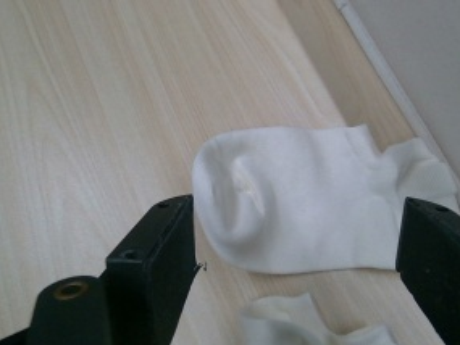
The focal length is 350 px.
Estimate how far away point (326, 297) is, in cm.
18.9
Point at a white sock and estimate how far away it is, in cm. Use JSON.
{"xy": [302, 192], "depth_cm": 20.5}
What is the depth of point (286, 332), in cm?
15.8
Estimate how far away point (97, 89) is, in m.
0.225
